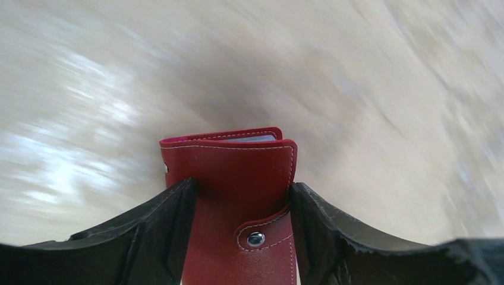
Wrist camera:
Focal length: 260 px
> Tell me the gap between the fingertips and the red card holder at <240, 250>. I need it in cm.
~3.5 centimeters
